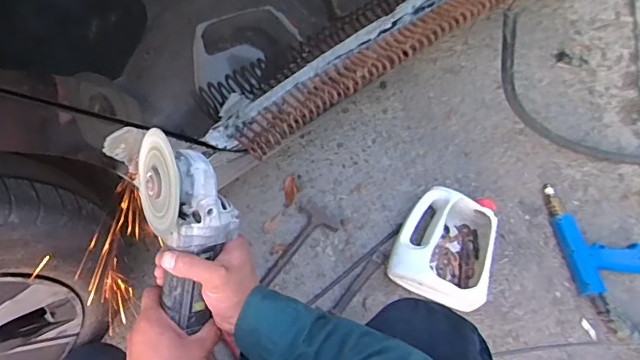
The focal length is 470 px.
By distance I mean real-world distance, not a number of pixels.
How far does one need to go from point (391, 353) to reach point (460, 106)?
0.87 meters

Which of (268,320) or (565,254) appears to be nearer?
(268,320)

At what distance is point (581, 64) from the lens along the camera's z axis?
130.2 centimetres

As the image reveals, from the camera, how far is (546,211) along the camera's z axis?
1.09 metres

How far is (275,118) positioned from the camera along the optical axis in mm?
590

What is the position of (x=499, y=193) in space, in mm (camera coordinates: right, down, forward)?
(378, 30, 1086)

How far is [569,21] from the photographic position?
4.574 ft

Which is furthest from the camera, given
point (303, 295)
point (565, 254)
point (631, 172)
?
point (631, 172)

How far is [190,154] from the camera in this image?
1.411 ft

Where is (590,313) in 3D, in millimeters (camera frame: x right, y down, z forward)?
(515, 261, 996)

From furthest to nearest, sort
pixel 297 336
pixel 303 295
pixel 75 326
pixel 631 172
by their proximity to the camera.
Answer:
pixel 631 172, pixel 303 295, pixel 75 326, pixel 297 336

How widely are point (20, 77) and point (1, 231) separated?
0.19 meters

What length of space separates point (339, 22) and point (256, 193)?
46.5cm

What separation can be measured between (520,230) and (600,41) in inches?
24.97

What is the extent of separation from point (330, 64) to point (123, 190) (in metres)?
0.33

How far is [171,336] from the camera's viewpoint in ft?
1.50

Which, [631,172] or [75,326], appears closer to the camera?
[75,326]

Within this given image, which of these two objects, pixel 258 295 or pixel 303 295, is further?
pixel 303 295

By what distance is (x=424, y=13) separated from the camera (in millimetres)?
726

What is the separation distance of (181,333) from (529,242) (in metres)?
0.82

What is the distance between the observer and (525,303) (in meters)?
0.99

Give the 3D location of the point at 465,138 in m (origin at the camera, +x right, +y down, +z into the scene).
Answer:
(0.331, -0.097, 1.167)

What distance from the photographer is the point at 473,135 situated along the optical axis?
1176mm
